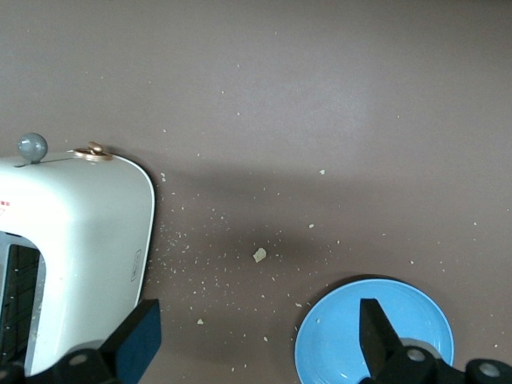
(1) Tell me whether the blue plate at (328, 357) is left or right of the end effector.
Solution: Right.
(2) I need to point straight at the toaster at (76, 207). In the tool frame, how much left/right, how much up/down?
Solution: 6.2 in left / 1.1 in up.
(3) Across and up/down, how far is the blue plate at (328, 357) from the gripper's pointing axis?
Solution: 2.8 in right / 7.7 in down.
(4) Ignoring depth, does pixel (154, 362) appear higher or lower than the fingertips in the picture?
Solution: Lower.
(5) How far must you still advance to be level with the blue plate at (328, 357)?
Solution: About 10.2 in.
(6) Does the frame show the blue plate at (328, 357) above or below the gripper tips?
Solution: Below.
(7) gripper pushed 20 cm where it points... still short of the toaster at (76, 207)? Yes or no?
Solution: No.
